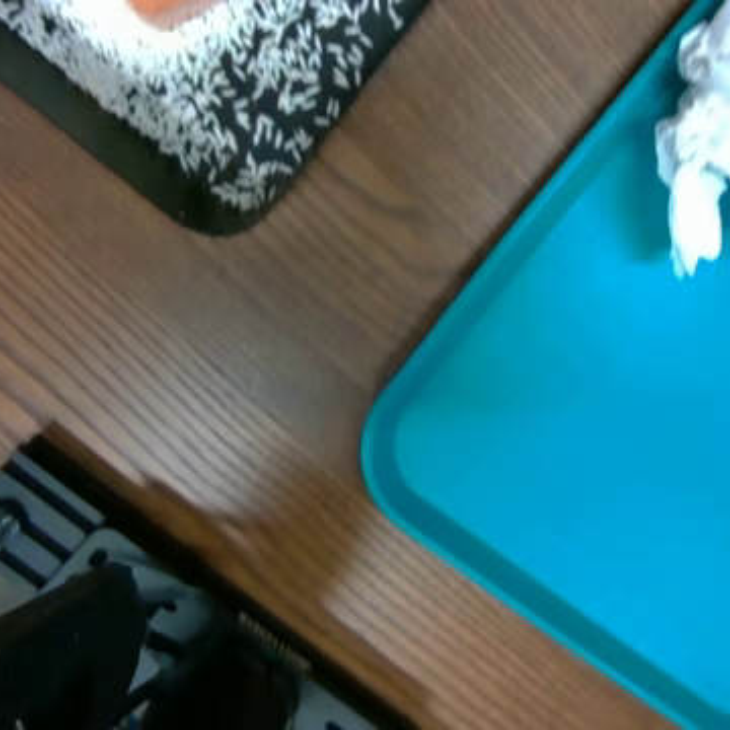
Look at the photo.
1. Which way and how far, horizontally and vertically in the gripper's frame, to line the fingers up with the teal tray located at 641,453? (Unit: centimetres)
Right by 9.1 centimetres, then down by 10.7 centimetres.
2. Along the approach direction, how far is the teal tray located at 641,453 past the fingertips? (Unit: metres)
About 0.199 metres.
